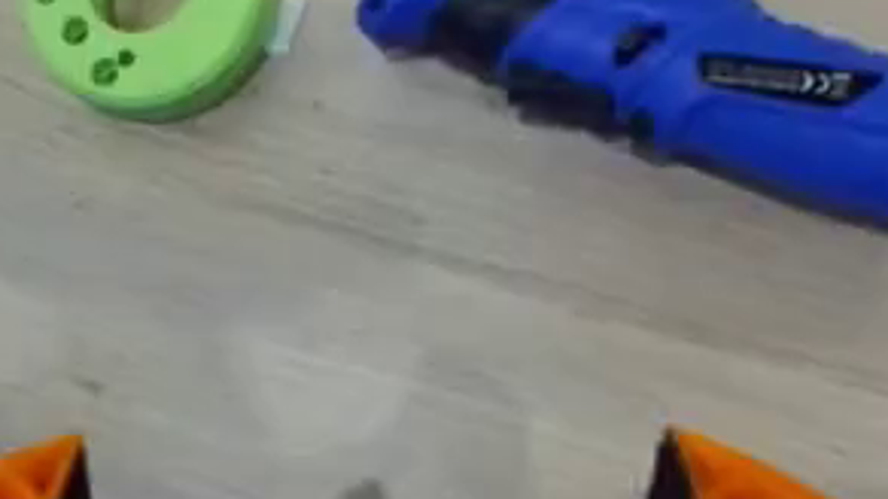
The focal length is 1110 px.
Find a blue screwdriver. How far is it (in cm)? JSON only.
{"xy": [637, 56], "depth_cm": 33.5}
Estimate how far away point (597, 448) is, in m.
0.368
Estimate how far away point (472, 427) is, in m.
0.375
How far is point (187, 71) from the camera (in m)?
0.378
